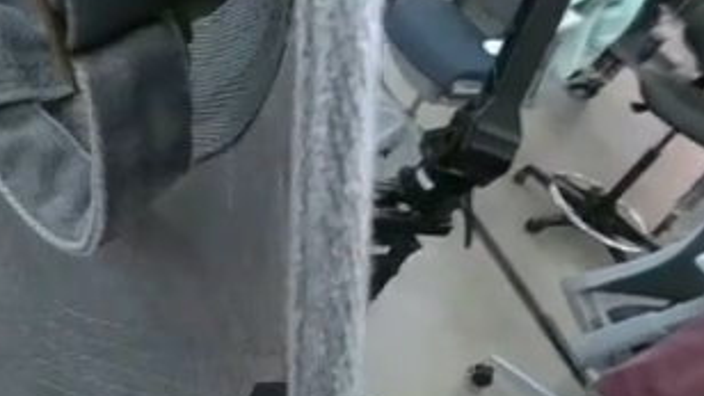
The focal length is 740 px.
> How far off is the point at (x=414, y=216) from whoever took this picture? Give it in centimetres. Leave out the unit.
94.8
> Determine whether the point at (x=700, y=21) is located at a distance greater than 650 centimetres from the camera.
no
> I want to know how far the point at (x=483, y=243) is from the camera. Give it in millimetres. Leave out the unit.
2832
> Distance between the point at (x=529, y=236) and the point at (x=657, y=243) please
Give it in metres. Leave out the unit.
0.550
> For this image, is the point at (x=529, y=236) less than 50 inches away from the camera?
no
